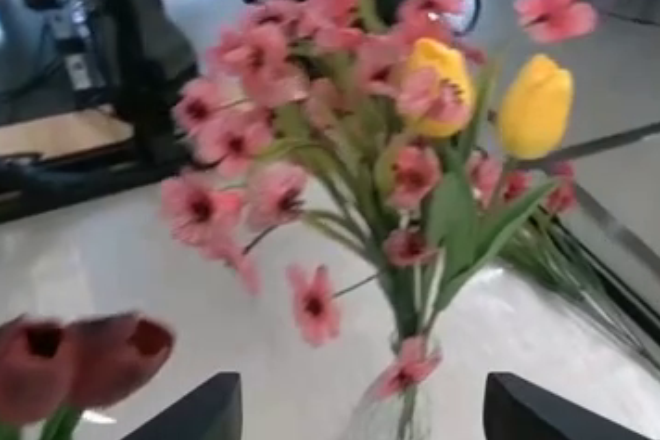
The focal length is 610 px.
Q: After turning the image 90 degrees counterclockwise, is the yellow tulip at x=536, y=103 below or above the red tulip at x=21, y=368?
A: Above.
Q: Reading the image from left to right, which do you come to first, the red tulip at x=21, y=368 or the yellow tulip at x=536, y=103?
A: The red tulip.
